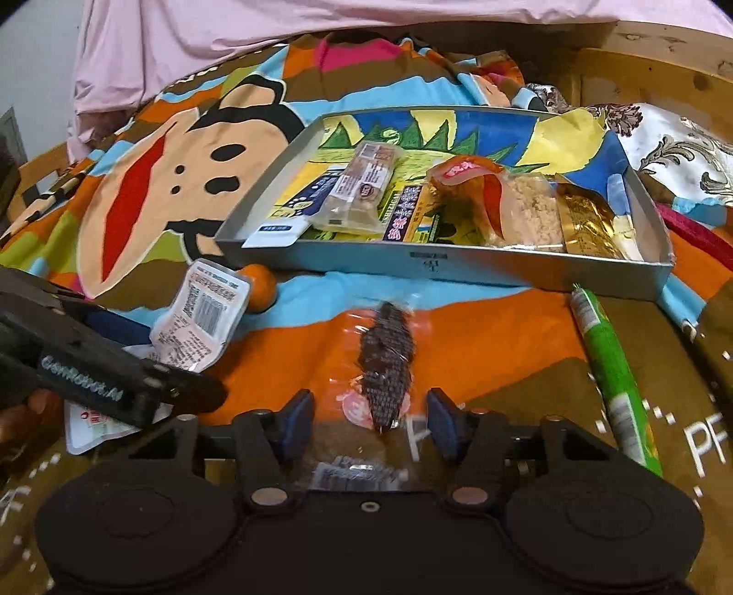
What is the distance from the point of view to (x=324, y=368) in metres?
0.183

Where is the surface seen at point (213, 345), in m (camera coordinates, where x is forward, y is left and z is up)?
(0.171, 0.085, -0.016)

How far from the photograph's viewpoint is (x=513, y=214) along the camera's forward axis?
0.226 meters

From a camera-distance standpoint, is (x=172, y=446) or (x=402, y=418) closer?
(x=172, y=446)

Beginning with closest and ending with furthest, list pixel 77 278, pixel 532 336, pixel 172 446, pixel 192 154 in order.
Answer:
pixel 172 446 < pixel 532 336 < pixel 77 278 < pixel 192 154

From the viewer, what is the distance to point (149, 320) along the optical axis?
0.771 ft

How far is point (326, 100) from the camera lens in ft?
1.334

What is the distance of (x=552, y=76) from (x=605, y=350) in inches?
26.62

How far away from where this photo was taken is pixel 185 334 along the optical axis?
188 millimetres

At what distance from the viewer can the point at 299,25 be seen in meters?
0.432

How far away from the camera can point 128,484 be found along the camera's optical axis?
0.049 m

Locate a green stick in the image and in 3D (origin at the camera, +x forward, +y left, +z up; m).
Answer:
(614,371), at (0.132, -0.116, -0.026)

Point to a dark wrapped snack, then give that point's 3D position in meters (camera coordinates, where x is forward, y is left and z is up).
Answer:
(385, 366), at (0.166, -0.007, -0.025)

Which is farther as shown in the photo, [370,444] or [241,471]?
[370,444]

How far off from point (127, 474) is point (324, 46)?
600 mm

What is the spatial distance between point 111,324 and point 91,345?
12.7 cm

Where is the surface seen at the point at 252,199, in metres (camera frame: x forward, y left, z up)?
(0.309, 0.116, 0.115)

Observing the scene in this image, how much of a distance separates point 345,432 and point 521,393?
8.3 cm

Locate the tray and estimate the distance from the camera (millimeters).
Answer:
[451,270], 214 millimeters

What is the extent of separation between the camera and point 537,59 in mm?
522
